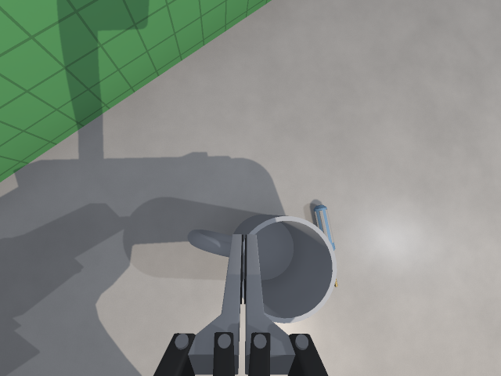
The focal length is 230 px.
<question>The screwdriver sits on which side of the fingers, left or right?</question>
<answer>right</answer>
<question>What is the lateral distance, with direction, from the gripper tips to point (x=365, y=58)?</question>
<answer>right by 13.7 centimeters</answer>
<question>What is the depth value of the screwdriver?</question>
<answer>23.0 centimeters</answer>
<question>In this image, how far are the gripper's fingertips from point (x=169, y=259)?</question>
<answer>11.9 centimeters</answer>
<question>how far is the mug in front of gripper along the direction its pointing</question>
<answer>5.3 centimeters</answer>
